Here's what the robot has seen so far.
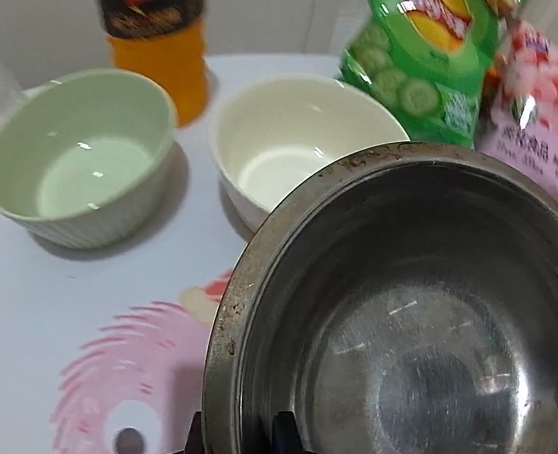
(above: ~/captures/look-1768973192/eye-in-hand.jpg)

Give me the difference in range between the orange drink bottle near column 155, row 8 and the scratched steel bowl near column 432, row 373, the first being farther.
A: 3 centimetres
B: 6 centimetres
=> A
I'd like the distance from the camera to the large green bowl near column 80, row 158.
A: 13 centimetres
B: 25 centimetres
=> B
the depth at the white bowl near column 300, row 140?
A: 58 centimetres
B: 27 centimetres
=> B
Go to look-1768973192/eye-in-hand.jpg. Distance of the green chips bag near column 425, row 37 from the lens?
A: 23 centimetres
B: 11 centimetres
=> A
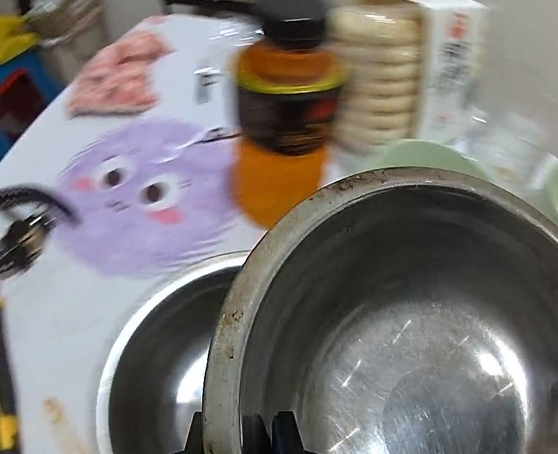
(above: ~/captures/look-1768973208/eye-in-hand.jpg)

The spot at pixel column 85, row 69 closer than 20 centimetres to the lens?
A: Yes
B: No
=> B
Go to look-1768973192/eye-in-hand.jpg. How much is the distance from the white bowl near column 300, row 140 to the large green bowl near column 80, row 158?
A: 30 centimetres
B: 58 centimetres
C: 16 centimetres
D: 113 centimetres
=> C
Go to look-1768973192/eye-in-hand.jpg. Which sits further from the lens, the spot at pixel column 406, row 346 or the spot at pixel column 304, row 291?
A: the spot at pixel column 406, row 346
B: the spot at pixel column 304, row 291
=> A
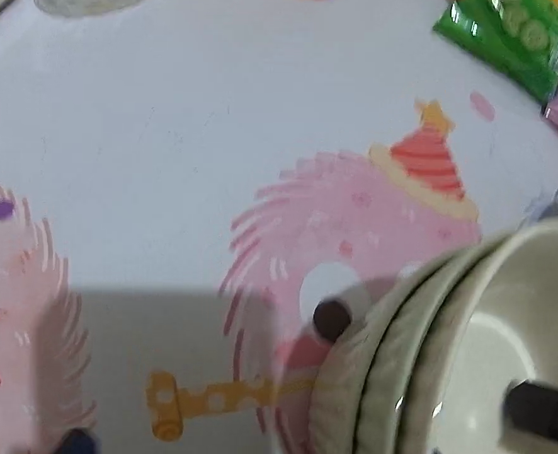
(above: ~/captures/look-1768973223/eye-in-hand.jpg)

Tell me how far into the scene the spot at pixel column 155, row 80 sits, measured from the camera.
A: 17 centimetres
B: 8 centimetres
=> A
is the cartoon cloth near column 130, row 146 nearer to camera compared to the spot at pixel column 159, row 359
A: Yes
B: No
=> B
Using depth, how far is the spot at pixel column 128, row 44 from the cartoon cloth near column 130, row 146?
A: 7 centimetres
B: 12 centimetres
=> A
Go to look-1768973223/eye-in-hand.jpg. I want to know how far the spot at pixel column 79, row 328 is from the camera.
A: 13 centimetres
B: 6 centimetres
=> A
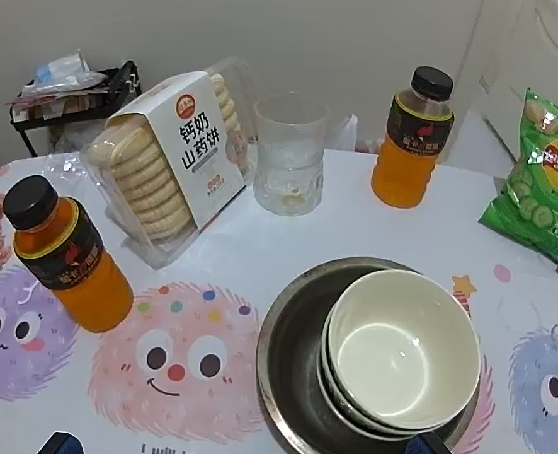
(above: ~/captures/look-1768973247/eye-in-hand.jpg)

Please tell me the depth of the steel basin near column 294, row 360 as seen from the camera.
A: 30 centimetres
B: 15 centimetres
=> A
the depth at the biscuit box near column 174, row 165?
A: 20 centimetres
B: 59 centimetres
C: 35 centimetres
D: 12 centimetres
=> C
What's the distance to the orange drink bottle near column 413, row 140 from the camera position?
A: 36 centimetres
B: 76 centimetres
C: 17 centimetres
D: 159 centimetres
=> A
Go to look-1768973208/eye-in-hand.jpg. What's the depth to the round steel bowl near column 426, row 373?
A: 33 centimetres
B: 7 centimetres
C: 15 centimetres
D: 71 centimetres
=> C
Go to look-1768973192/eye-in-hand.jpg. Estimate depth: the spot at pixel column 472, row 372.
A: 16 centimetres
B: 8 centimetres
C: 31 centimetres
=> A
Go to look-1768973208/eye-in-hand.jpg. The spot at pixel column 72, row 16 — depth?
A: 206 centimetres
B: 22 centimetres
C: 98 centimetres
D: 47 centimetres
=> C
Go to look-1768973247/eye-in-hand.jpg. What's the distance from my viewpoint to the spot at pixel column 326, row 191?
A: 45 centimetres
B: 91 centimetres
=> A
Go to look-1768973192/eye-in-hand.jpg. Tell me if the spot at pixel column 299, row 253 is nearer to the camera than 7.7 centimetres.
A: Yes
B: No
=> B
